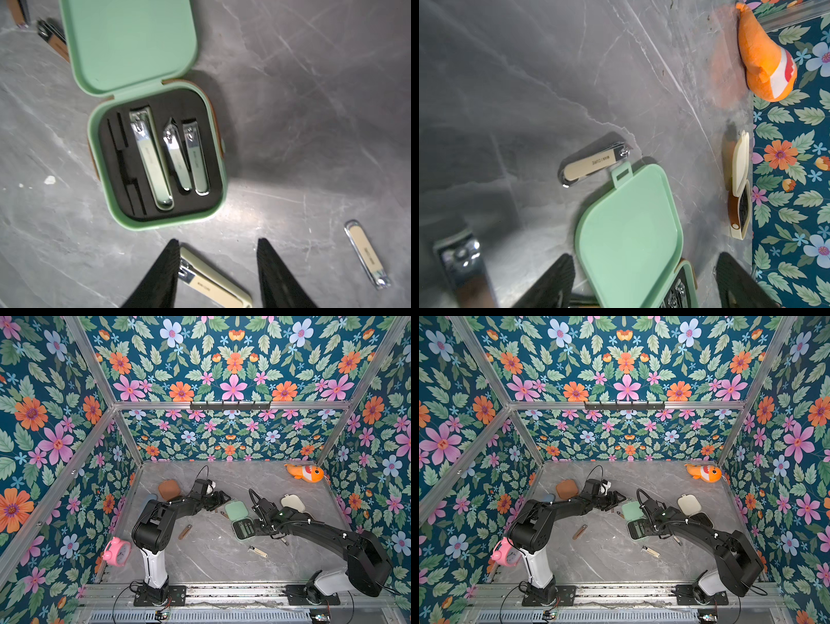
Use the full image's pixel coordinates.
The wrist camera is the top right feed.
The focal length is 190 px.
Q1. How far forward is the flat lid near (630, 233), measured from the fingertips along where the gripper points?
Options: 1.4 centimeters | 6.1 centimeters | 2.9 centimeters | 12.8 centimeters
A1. 6.1 centimeters

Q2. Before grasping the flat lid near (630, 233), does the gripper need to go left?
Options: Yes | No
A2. Yes

